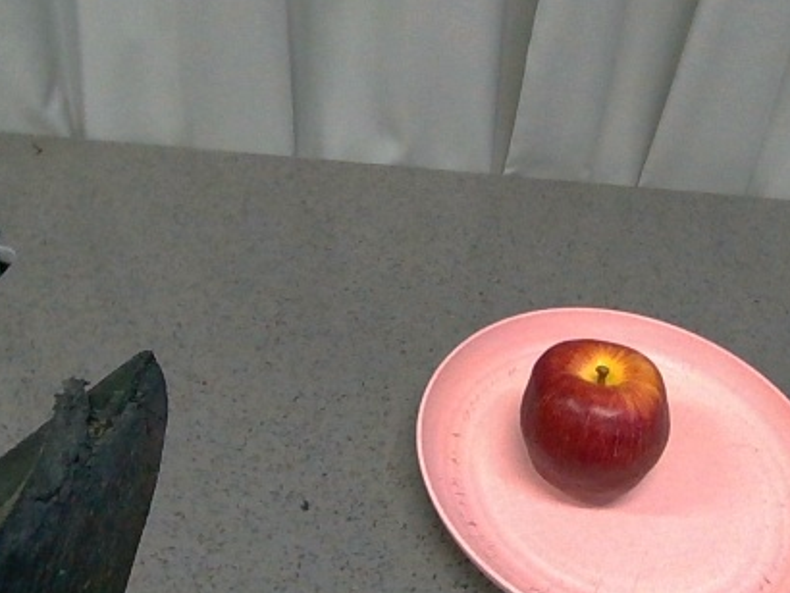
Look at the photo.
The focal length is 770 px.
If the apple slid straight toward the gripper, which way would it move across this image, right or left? left
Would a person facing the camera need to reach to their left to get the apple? yes
